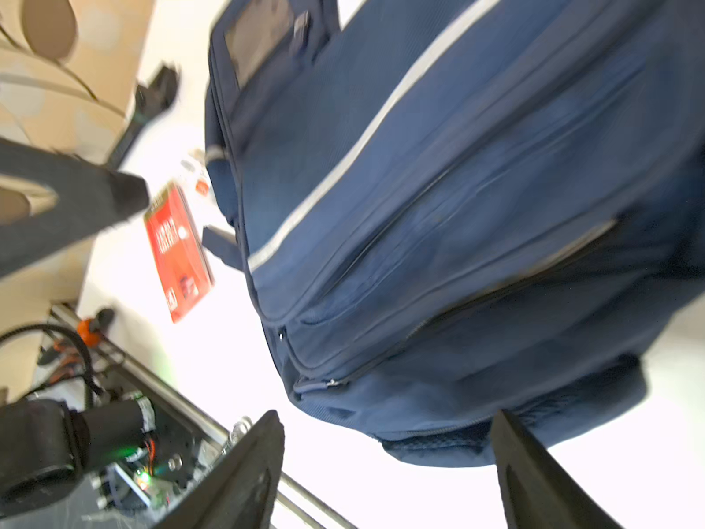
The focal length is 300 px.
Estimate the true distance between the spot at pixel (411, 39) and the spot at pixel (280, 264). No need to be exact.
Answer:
6 inches
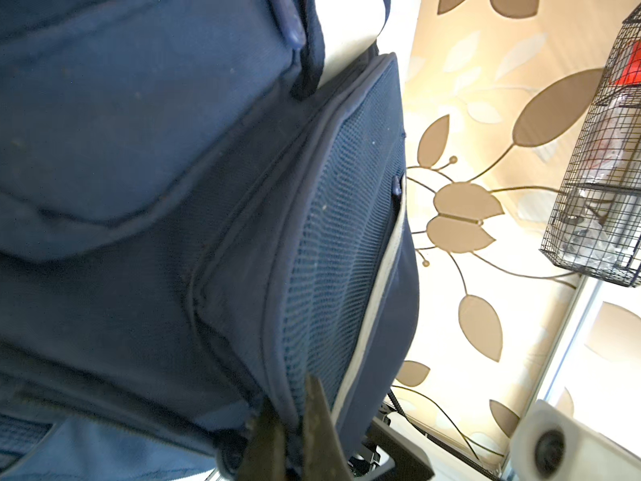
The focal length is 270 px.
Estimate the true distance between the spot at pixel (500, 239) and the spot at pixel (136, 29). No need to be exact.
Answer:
28 inches
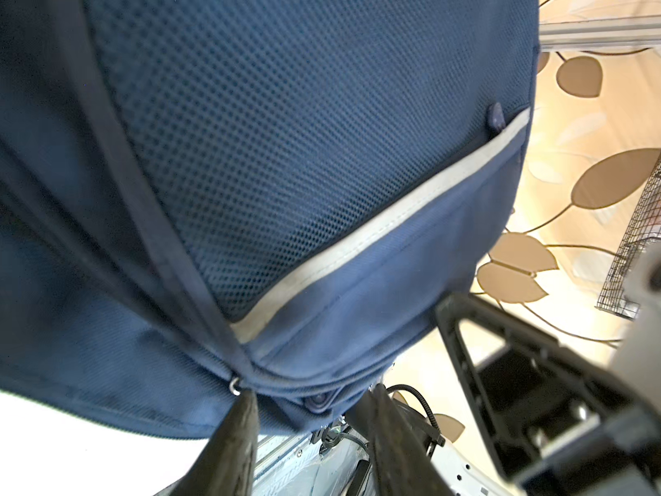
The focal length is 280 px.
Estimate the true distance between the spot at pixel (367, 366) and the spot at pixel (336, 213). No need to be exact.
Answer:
4 inches
